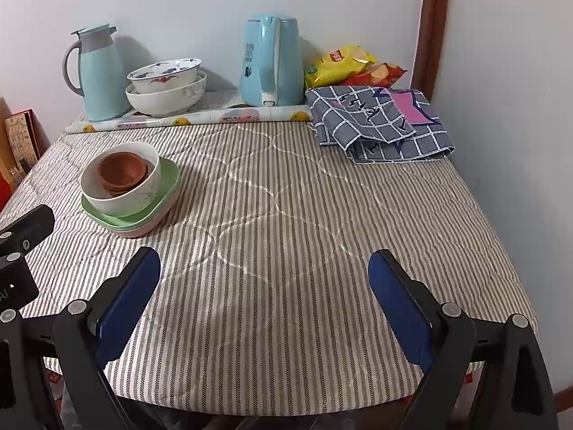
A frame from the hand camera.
Quick one: is the pale blue thermos jug seen at (x=272, y=72) under 2 in wide? Return a boolean.
false
What's farther from the viewpoint: the white bowl seen at (x=175, y=101) or the green plate seen at (x=170, y=171)? Reply in plain English.
The white bowl, I'd say.
